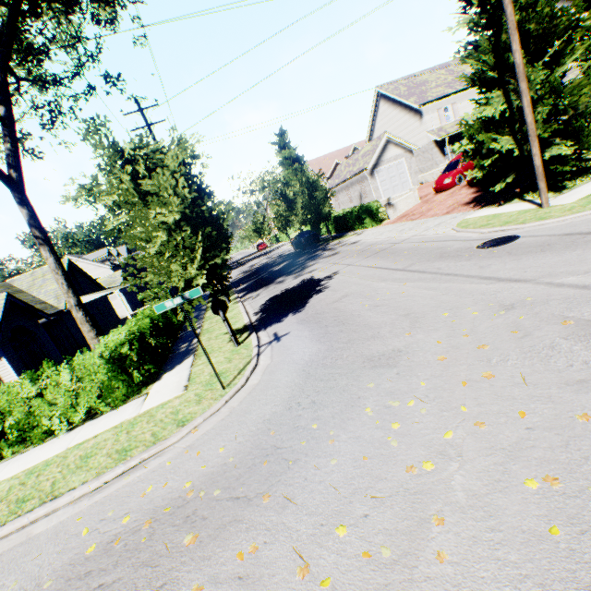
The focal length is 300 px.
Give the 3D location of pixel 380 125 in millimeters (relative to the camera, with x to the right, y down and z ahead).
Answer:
(10072, -20090, 34844)

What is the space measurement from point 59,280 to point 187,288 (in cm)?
908

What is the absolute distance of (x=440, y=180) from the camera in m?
21.7

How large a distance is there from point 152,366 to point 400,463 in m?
7.69

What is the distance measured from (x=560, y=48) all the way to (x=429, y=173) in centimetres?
1751

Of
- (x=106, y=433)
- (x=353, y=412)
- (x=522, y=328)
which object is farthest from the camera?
(x=106, y=433)

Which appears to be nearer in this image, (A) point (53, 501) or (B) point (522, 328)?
(B) point (522, 328)

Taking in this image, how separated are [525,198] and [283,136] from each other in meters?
34.0

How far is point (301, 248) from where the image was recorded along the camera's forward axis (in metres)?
29.3

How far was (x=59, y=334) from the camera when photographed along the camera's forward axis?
2269 centimetres

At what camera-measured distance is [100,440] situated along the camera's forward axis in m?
6.54

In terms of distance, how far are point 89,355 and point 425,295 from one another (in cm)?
885

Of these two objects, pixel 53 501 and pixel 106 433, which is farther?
pixel 106 433

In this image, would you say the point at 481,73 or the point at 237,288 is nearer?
the point at 481,73

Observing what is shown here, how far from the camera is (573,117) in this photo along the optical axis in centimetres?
1160

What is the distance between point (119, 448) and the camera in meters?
5.88

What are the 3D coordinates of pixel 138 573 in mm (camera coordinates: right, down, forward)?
(-1726, 3069, 3258)

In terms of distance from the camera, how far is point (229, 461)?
439 cm

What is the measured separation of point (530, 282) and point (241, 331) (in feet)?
26.4

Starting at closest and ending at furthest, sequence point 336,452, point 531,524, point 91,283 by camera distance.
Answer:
point 531,524
point 336,452
point 91,283

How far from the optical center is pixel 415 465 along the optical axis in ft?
10.4

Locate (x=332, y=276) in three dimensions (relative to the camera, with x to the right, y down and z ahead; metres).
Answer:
(1.68, -0.85, 13.29)

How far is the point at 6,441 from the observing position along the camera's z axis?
8133 millimetres
